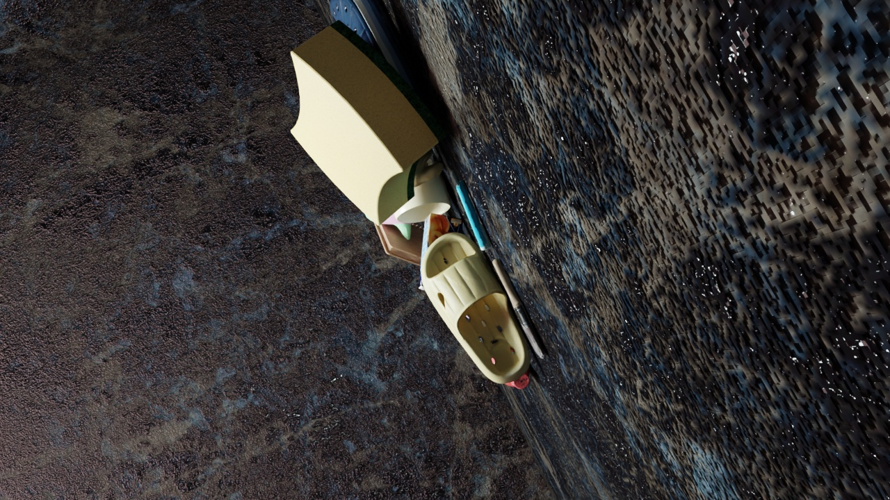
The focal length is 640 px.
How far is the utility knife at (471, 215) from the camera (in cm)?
88.9
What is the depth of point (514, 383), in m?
1.142
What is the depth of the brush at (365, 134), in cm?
85.8
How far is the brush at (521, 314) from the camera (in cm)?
88.3
